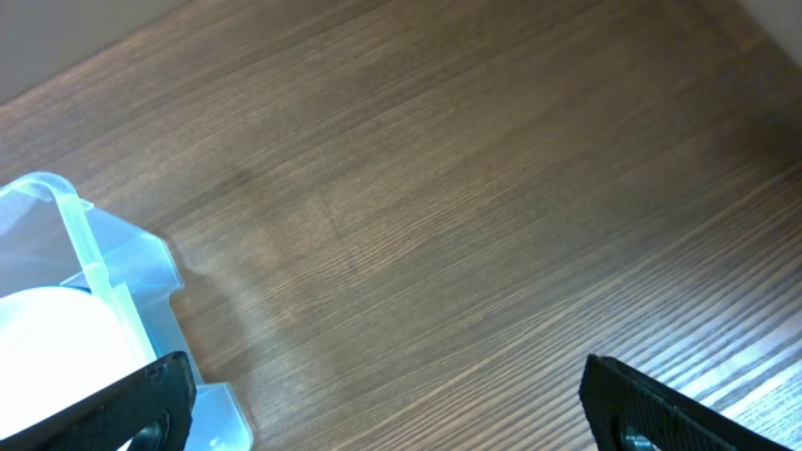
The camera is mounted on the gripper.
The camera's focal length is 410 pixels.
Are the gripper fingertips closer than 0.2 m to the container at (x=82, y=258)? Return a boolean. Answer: False
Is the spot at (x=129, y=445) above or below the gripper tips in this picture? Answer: Below
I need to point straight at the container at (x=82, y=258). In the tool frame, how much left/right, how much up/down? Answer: 0.217 m left and 0.065 m down
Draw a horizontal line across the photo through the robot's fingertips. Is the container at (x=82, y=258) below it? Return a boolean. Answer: False
